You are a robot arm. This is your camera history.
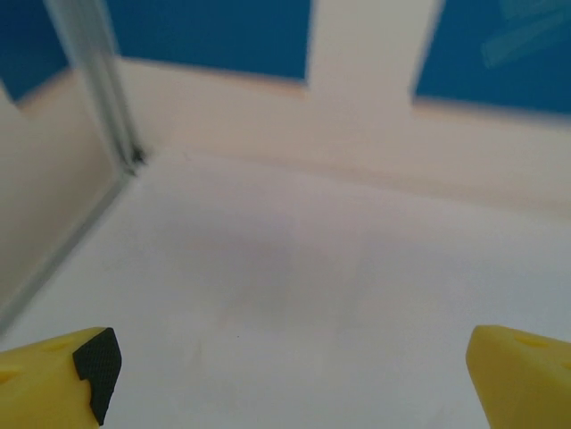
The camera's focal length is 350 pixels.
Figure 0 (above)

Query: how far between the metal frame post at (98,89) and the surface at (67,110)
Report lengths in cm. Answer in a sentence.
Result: From the metal frame post at (98,89) to the surface at (67,110) it is 5.4 cm.
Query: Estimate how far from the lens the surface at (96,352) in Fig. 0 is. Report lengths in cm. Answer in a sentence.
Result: The surface at (96,352) in Fig. 0 has a depth from the camera of 8.5 cm.
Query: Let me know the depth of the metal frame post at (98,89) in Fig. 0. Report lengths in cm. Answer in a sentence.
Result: The camera's distance to the metal frame post at (98,89) in Fig. 0 comes out to 46.7 cm.
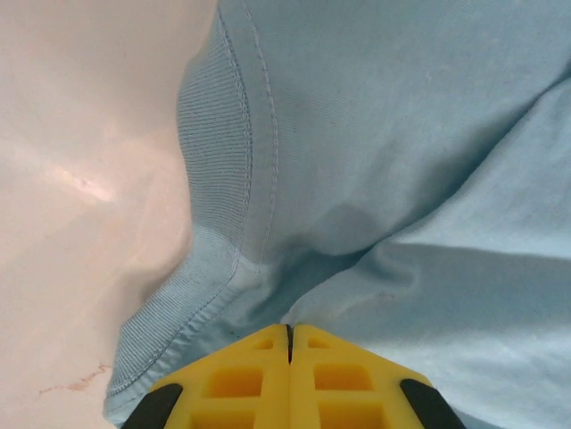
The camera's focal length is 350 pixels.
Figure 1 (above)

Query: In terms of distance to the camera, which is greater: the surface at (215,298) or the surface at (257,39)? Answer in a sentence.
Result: Of the pair the surface at (215,298) and the surface at (257,39), the one farther out is the surface at (215,298).
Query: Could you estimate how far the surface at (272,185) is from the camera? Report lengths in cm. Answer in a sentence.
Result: Looking through the camera, the surface at (272,185) is about 11.8 cm away.
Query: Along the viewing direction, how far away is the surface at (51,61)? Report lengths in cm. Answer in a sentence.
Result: The distance between the lens and the surface at (51,61) is 11.0 cm.
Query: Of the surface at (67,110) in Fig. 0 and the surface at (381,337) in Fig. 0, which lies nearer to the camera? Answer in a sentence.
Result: Out of the surface at (67,110) in Fig. 0 and the surface at (381,337) in Fig. 0, closest to the camera is the surface at (381,337) in Fig. 0.
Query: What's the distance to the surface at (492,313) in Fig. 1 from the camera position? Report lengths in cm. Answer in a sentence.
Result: The camera's distance to the surface at (492,313) in Fig. 1 comes out to 13.2 cm.
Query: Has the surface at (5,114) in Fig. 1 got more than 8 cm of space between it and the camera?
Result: yep
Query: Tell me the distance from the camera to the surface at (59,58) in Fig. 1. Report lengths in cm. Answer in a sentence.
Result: The depth of the surface at (59,58) in Fig. 1 is 10.9 cm.
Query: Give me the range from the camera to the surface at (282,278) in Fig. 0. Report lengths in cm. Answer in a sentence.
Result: The distance from the camera to the surface at (282,278) in Fig. 0 is 38.1 cm.
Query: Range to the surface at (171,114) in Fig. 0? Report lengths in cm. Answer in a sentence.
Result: The surface at (171,114) in Fig. 0 has a depth from the camera of 50.7 cm.
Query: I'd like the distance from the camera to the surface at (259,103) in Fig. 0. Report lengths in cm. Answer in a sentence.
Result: Relative to the camera, the surface at (259,103) in Fig. 0 sits at a depth of 46.3 cm.
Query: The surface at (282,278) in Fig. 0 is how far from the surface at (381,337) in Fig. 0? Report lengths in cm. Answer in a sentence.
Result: Going straight from the surface at (381,337) in Fig. 0 to the surface at (282,278) in Fig. 0 covers 11.6 cm.
